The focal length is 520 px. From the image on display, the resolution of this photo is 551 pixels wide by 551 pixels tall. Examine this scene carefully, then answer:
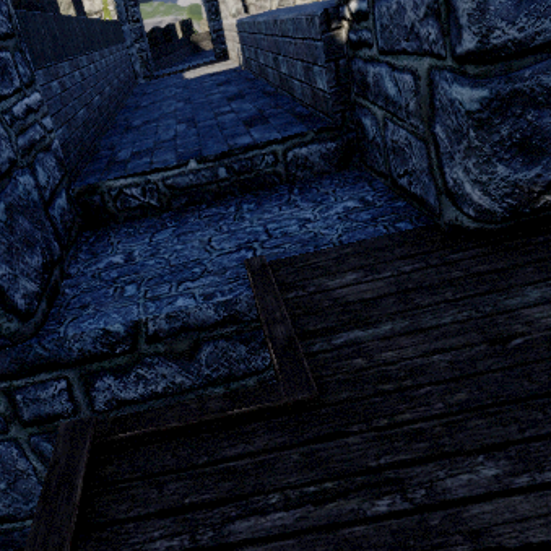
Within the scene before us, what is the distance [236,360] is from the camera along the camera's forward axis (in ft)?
11.9

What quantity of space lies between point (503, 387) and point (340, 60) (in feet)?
11.0

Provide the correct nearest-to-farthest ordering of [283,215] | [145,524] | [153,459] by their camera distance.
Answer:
[145,524] < [153,459] < [283,215]

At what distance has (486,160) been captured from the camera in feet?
10.0

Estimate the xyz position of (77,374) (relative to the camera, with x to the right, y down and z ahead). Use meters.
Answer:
(-1.37, 0.67, 3.46)

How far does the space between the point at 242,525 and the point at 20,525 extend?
9.72 ft

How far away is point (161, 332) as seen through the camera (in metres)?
3.43

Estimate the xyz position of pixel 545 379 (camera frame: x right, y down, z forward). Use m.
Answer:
(1.06, 0.40, 2.38)

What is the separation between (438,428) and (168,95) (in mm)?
9233

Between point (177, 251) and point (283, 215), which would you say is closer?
point (177, 251)

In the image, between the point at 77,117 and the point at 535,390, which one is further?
the point at 77,117

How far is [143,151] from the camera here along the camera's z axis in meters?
5.69

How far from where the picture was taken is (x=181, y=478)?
2.15 metres

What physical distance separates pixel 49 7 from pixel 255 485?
8.79 m

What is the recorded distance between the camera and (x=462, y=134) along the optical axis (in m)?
3.10

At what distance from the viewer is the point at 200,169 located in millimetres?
4896

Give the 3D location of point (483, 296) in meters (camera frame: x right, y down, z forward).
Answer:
(1.04, 0.09, 2.96)

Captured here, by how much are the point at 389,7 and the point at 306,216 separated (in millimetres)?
1639

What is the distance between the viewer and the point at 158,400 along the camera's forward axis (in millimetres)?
3667

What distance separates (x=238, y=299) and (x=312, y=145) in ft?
7.19

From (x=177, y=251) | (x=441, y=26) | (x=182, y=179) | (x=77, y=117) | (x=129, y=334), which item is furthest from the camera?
(x=77, y=117)

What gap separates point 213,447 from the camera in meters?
2.27

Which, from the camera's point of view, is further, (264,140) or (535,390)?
(264,140)
